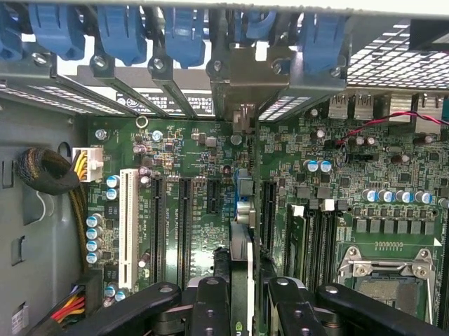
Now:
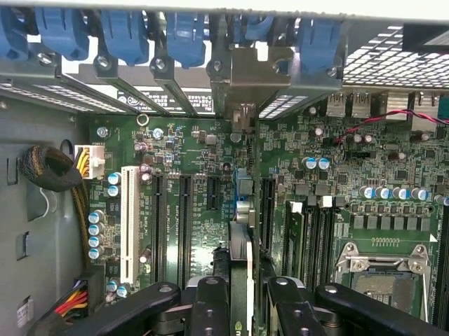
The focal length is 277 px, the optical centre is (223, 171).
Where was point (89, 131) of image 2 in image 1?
[87, 134]
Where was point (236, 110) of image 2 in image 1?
[235, 111]
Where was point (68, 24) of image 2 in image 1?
[63, 22]
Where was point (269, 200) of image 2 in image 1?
[270, 203]
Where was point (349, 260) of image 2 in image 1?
[351, 265]
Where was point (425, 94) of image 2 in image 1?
[429, 95]
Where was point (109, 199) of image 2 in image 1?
[107, 202]
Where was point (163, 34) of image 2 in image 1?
[161, 33]
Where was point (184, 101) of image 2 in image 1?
[183, 103]
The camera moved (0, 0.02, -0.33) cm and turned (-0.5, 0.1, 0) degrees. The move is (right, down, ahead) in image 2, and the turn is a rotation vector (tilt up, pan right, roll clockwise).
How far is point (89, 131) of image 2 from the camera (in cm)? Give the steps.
Same point in image 1: (87, 134)
Lens distortion: small
Corrected for the turn = (87, 134) rotated by (0.5, -0.1, 0) degrees = (86, 132)
Shift in x = 86 - 89 = -3 px, too small to triangulate
Estimated depth ≈ 20.7 cm
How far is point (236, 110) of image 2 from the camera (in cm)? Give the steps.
Same point in image 1: (235, 111)
Lens distortion: small
Corrected for the turn = (235, 111) rotated by (0.5, -0.1, 0) degrees = (235, 108)
Shift in y = 108 - 110 = -2 px, too small to triangulate
Estimated depth ≈ 15.8 cm
